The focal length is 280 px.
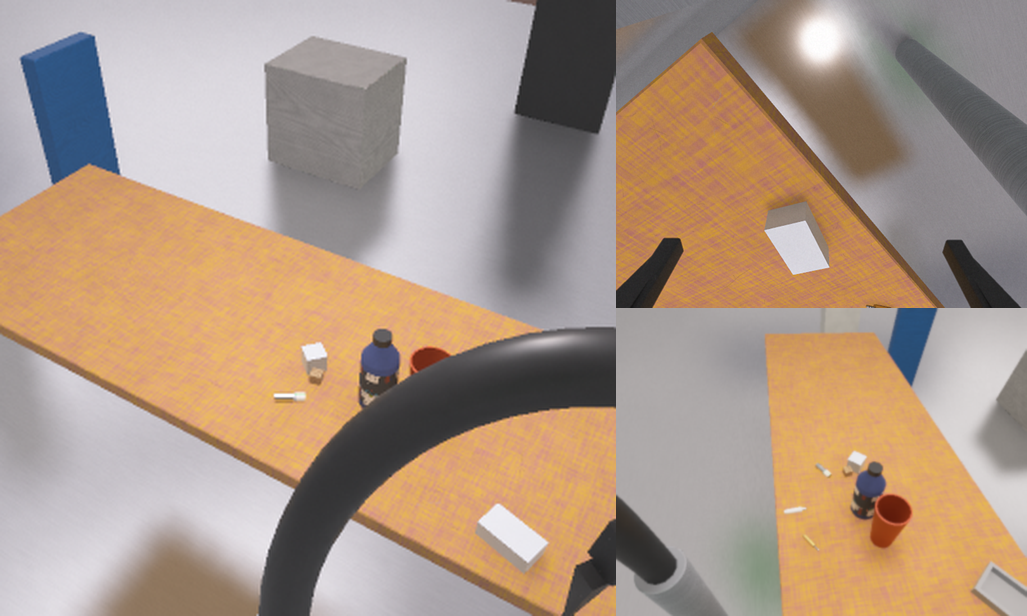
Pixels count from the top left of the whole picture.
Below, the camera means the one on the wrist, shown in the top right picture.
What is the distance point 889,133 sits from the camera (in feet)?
3.82

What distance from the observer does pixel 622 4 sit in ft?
0.45

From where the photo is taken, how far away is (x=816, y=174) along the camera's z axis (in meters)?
0.28

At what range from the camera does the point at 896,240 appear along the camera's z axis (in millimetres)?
1544

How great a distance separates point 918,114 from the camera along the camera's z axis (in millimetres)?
1116

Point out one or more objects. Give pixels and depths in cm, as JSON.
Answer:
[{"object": "block", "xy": [798, 238], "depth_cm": 29.5}]

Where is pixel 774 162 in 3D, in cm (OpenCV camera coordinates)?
(-4.6, 0.9, 27.4)

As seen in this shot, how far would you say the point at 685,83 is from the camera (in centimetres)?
22.8

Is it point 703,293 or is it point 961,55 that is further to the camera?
point 961,55

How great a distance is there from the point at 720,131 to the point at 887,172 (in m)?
1.10

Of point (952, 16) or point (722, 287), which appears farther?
point (952, 16)

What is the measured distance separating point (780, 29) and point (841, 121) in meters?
0.41

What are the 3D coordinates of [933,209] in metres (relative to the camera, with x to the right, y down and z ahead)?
(0.564, 0.281, 1.414)

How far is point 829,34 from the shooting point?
3.098ft

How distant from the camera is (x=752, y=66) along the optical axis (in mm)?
1002

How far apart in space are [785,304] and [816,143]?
812mm

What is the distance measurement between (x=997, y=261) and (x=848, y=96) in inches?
55.51
